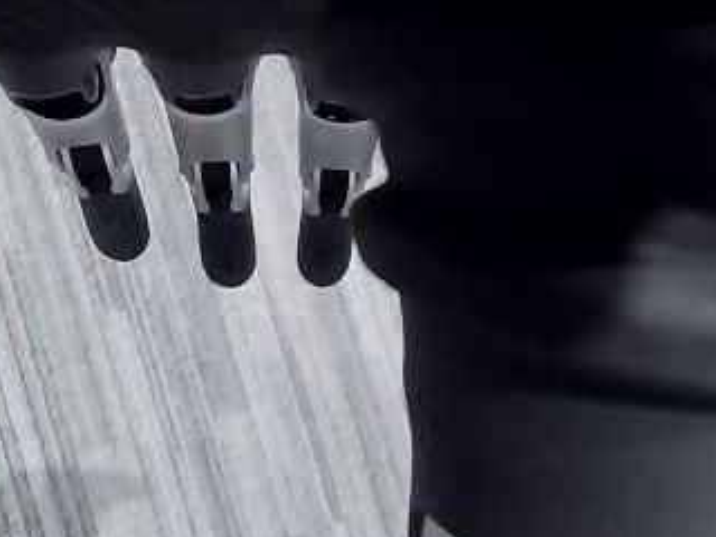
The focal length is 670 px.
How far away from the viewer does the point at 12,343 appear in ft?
1.445

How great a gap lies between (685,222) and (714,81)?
0.011 m

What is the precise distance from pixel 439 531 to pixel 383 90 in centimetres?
4.7

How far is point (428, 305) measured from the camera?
67 mm

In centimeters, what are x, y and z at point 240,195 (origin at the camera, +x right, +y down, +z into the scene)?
(-2.8, -1.7, 16.3)

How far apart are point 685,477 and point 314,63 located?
5.4cm

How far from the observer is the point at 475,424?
6.6 centimetres

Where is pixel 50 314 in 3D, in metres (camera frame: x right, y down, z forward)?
(-0.211, 0.032, 0.460)

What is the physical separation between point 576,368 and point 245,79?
84 millimetres

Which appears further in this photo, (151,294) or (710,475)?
(151,294)

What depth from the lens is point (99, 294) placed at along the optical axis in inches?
18.96

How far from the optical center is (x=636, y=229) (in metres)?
0.057

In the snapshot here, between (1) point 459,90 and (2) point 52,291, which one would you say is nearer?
(1) point 459,90

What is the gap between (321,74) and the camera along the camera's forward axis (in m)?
0.070

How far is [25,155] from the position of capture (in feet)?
1.617

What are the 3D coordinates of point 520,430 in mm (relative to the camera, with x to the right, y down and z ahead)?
(16, 16, 64)

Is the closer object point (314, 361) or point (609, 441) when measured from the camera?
point (609, 441)

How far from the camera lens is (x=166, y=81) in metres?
0.110

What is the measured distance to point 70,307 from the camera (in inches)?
18.43

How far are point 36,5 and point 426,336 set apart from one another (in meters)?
0.057
